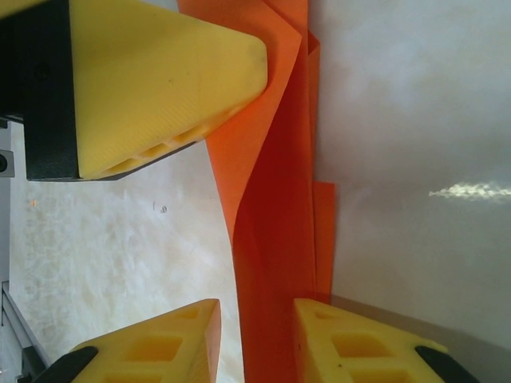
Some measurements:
The gap from the gripper tips to the orange sheet at <271, 200> is around 3 centimetres.
